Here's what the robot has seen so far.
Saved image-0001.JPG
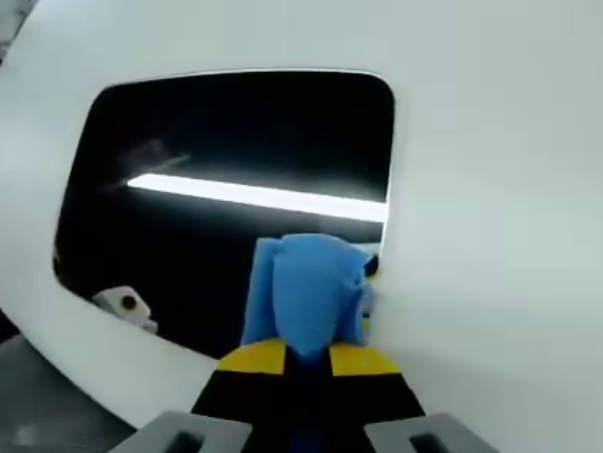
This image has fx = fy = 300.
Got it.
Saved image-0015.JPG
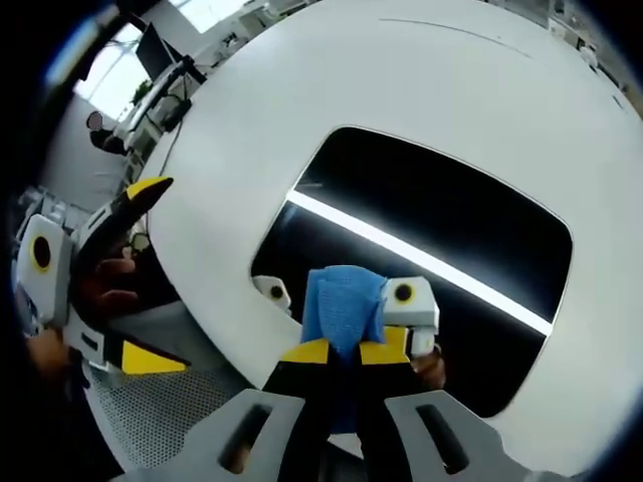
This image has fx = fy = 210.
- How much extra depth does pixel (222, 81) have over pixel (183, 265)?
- 119 mm
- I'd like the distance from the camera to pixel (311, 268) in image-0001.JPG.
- 106 mm
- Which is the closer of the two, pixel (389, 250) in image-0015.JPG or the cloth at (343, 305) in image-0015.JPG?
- the cloth at (343, 305) in image-0015.JPG
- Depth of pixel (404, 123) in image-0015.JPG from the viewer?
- 158 mm
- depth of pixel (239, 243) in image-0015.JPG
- 183 mm
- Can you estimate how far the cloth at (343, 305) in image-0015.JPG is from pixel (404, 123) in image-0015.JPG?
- 159 mm
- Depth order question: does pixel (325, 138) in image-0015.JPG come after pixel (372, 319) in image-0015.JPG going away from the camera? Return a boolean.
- true
